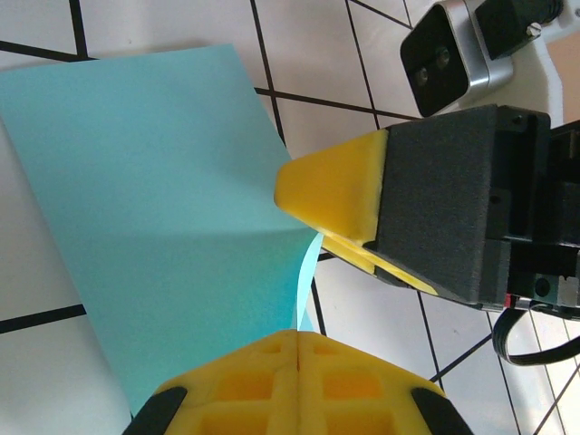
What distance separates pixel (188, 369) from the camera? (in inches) 5.6 in
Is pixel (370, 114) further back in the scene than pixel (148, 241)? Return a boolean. true
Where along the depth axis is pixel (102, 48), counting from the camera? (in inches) 6.0 in
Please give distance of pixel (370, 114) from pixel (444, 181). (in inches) 7.3 in
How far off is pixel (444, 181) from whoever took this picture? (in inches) 3.9 in
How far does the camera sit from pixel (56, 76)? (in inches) 5.5 in
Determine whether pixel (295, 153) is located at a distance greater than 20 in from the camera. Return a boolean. false
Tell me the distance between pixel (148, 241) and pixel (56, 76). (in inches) 2.9 in
